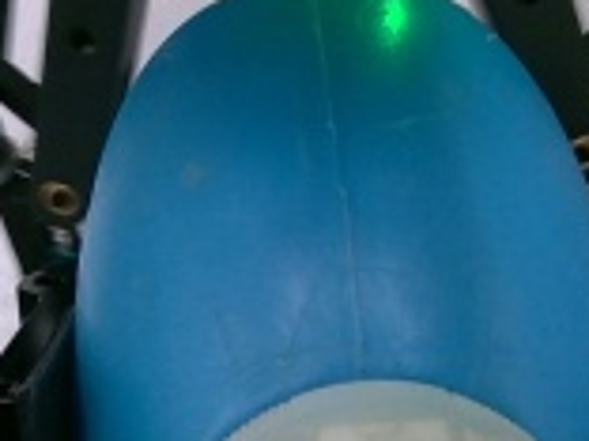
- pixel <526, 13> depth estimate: 114 millimetres
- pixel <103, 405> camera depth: 78 millimetres
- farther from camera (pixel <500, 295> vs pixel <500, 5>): pixel <500, 5>
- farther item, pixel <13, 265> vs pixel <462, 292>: pixel <13, 265>
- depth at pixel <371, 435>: 59 millimetres
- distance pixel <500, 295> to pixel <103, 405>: 39 millimetres
